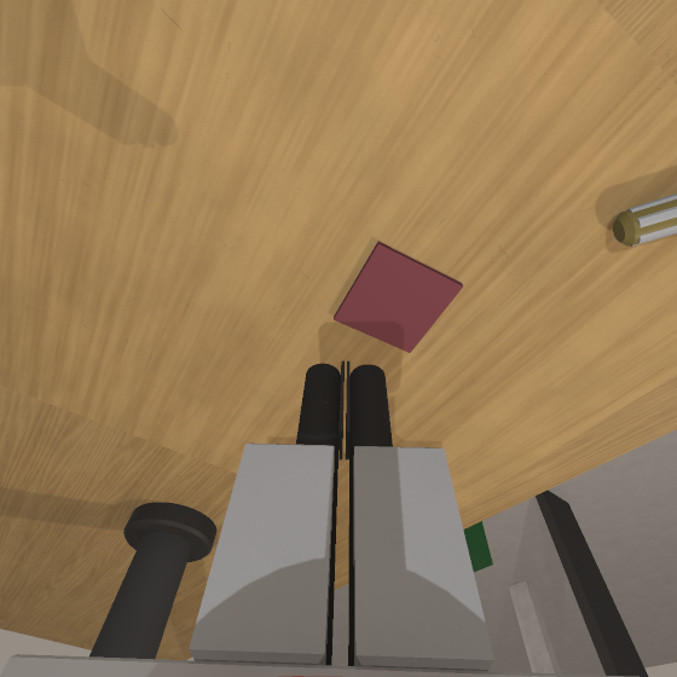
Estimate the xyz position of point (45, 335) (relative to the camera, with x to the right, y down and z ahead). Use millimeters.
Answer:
(-200, -2, 260)

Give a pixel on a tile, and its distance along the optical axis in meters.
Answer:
(397,298), 0.225 meters

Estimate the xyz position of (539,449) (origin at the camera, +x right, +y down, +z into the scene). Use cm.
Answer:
(16.2, 8.9, 30.7)

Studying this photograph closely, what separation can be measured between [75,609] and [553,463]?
0.71 metres

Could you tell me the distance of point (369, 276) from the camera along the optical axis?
0.712 feet

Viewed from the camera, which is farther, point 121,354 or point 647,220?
point 121,354

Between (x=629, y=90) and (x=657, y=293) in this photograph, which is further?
(x=657, y=293)

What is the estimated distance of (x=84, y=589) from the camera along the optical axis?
0.53 m

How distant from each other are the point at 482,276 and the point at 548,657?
107.77 inches

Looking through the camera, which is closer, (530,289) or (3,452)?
(530,289)

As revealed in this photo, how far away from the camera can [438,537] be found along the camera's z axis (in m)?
0.08

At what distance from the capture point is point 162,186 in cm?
19.7

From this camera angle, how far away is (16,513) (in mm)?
412

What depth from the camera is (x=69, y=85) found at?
0.564ft

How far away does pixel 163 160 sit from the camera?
0.19 meters

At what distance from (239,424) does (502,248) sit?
0.23m

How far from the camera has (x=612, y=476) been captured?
1693 millimetres

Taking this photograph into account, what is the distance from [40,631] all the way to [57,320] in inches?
28.93
